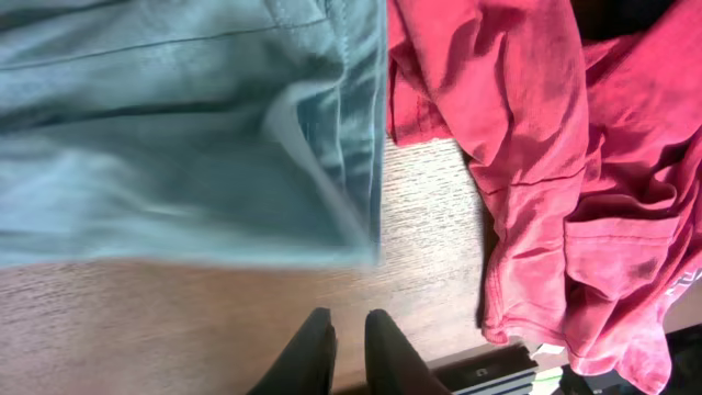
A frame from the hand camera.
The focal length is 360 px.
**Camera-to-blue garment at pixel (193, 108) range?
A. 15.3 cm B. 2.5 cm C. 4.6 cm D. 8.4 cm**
A

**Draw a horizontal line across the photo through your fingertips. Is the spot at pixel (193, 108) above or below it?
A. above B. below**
A

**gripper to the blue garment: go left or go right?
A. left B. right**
A

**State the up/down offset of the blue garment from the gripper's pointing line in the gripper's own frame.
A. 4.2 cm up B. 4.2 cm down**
A

